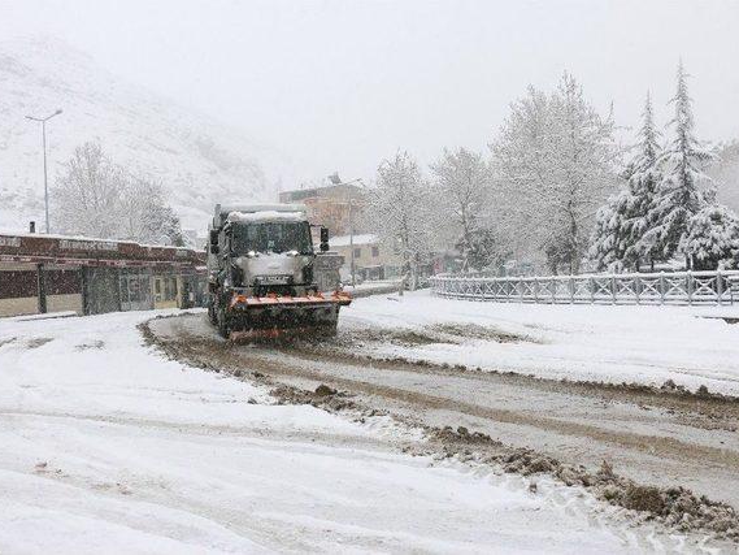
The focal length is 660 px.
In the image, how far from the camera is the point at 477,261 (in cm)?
5658

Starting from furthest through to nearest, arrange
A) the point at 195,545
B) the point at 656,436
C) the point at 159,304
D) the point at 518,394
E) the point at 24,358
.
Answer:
the point at 159,304 > the point at 24,358 > the point at 518,394 > the point at 656,436 > the point at 195,545

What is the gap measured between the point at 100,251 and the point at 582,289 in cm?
2661

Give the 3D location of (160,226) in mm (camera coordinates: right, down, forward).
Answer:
(-21113, -5114, 65950)

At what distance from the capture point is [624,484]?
4478mm

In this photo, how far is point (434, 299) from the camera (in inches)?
1450

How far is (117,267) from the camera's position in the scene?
1582 inches

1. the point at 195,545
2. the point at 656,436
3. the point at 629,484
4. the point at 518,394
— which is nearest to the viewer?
the point at 195,545

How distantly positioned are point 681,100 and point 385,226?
31583 millimetres

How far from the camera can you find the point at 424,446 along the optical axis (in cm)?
560

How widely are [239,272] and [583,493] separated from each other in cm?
1283

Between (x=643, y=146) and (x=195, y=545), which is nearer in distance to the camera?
(x=195, y=545)

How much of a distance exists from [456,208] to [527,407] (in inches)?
1934

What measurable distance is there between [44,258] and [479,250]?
3508 centimetres

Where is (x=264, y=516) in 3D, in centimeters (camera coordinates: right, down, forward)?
(-63, 143, 392)

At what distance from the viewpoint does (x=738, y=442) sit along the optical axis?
5716mm

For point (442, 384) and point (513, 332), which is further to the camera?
point (513, 332)

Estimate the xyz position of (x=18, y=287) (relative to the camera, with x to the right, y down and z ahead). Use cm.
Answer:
(-1698, 50, 3150)

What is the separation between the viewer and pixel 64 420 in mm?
6748

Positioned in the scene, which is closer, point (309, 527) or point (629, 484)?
point (309, 527)

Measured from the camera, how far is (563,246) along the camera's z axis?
40191mm

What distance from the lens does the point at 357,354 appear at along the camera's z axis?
42.6ft

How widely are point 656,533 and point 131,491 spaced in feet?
10.6
